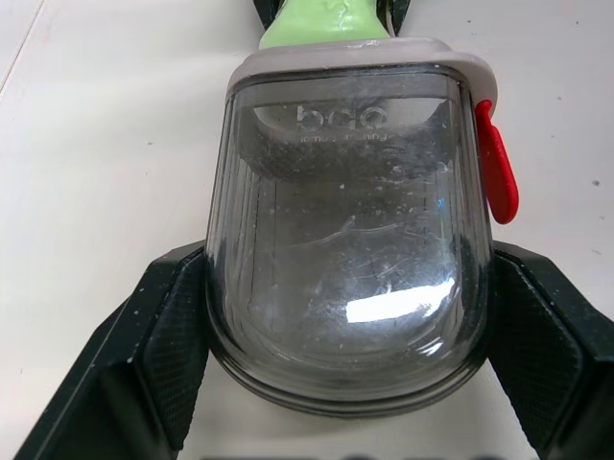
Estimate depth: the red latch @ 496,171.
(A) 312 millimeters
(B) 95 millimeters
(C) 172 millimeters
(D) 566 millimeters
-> (B) 95 millimeters
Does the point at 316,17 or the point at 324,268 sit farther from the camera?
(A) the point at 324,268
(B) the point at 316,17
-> (B) the point at 316,17
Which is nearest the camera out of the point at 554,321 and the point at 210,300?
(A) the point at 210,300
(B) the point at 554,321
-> (B) the point at 554,321
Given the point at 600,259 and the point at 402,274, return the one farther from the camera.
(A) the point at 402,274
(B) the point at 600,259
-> (B) the point at 600,259
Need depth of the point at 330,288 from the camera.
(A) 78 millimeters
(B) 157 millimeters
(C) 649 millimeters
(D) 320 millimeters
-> (A) 78 millimeters
